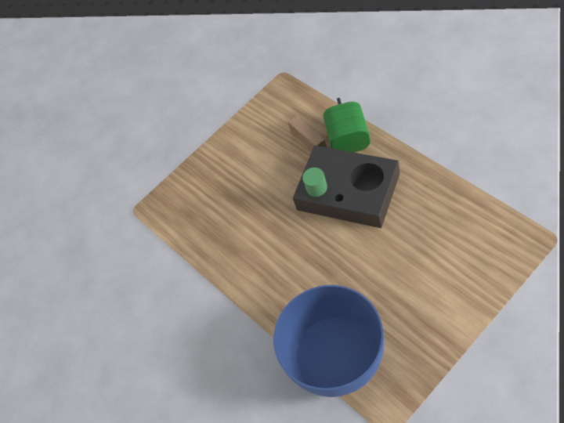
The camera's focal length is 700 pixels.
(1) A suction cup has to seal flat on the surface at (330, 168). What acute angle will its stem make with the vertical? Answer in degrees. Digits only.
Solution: 0
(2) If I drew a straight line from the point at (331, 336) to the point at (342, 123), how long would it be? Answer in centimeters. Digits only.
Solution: 24.5
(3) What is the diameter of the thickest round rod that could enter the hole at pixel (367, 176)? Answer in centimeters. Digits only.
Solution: 3.7
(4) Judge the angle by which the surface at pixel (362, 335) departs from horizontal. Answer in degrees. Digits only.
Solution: 0
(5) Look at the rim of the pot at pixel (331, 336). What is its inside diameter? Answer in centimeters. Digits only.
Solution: 10.0
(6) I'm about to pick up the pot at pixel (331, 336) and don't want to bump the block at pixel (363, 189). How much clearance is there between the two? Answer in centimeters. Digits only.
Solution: 10.0
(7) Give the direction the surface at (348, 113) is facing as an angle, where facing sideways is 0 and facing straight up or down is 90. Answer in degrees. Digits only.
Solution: 89
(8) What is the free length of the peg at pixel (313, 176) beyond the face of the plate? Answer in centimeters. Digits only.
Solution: 2.2
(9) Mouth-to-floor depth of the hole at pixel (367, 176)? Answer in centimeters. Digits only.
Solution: 2.1
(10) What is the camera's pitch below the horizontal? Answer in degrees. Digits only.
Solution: 56
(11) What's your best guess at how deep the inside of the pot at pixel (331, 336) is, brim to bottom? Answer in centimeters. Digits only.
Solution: 5.0
